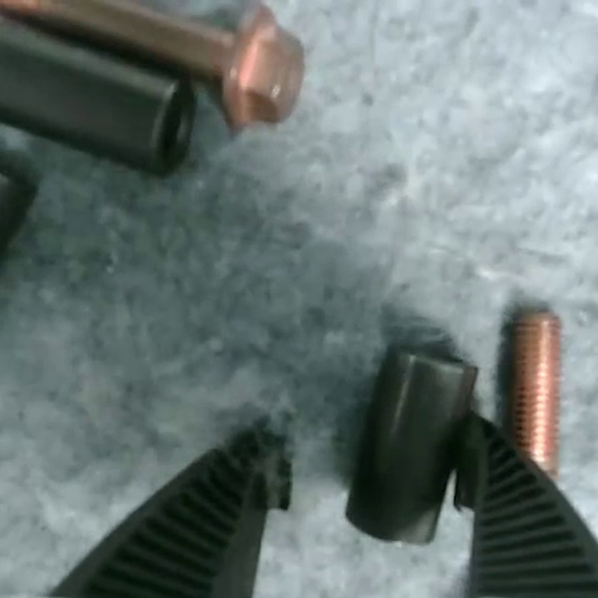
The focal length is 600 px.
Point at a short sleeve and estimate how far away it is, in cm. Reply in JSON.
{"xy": [412, 446], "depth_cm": 10.4}
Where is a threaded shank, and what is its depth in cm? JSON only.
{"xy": [536, 386], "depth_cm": 11.4}
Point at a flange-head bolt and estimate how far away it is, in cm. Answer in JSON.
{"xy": [259, 67], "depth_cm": 10.0}
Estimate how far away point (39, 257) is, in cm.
11.6
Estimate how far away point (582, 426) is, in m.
0.119
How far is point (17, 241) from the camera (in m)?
0.116
